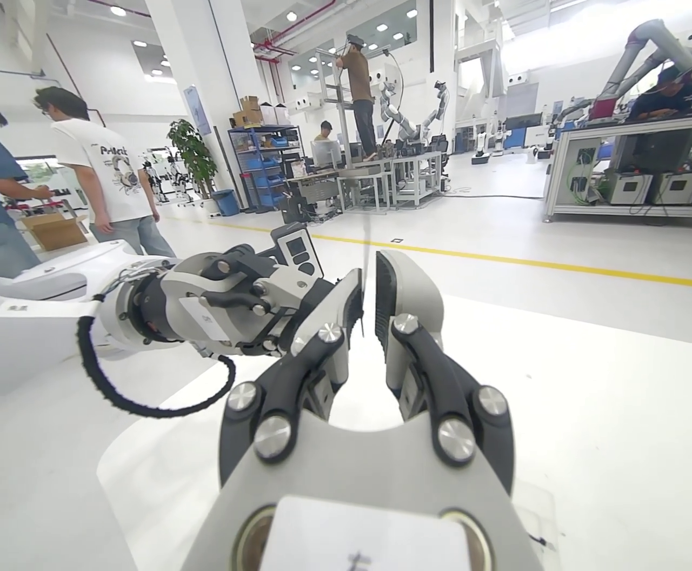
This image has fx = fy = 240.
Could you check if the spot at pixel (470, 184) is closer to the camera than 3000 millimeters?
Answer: nope
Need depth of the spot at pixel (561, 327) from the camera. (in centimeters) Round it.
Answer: Roughly 47 centimeters from the viewpoint.
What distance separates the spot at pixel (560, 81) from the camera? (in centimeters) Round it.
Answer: About 480 centimeters from the camera.
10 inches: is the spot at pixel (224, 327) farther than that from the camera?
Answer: nope
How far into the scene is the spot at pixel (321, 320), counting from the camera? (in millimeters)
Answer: 92 millimeters, roughly.
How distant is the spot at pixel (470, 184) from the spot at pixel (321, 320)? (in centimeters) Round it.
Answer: Around 542 centimeters, point to point.
